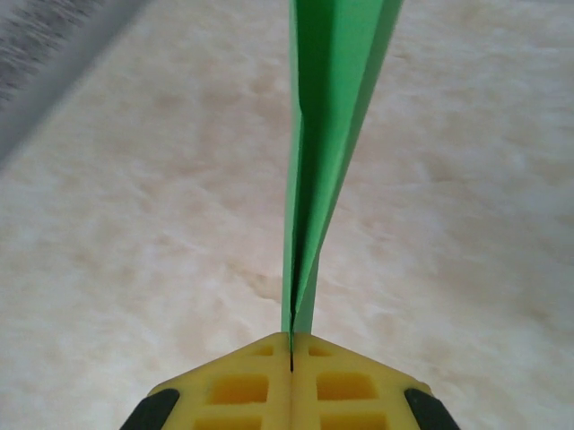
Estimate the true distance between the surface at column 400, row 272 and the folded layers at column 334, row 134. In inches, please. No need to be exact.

Approximately 10 in.

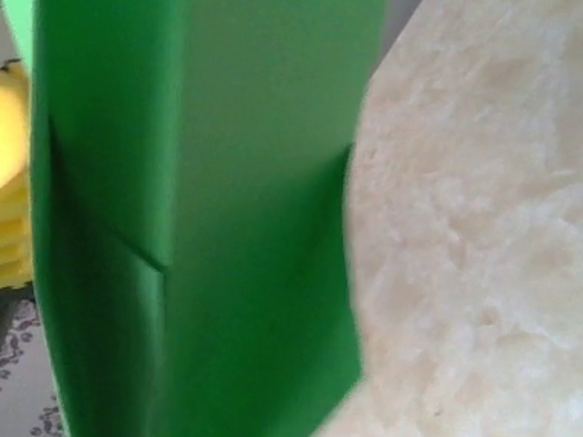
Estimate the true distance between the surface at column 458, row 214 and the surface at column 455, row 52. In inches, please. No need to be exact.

Approximately 8 in.

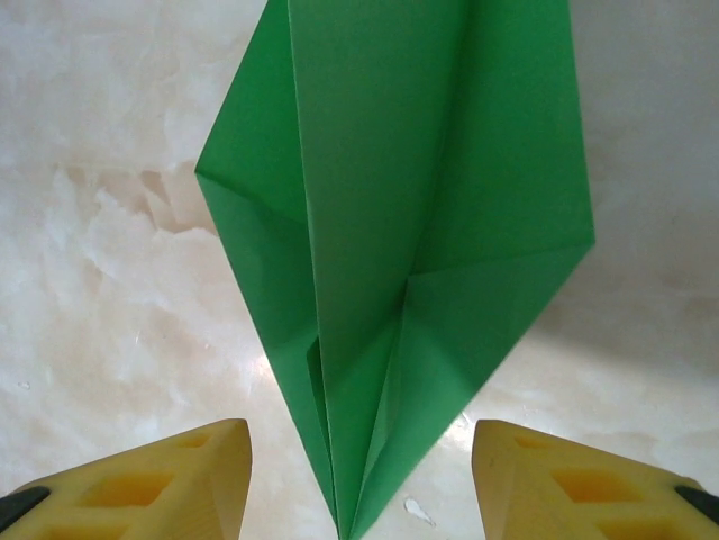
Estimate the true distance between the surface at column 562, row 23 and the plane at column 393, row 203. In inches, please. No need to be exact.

Approximately 2 in.

